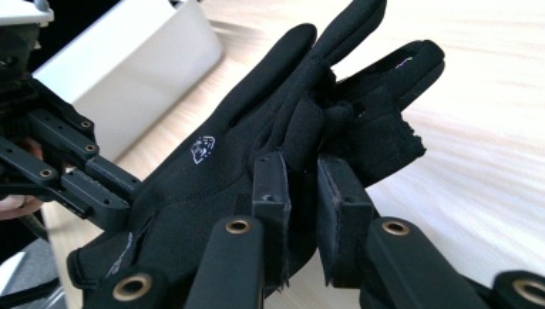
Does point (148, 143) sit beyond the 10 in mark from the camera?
yes
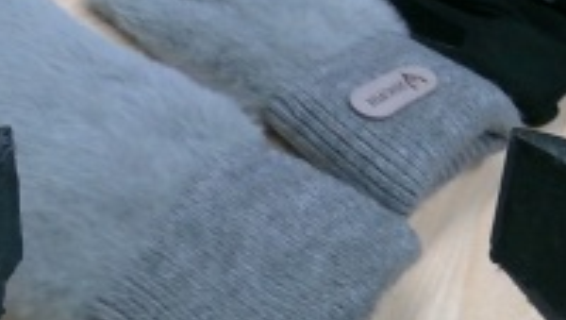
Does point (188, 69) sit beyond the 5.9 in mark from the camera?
yes
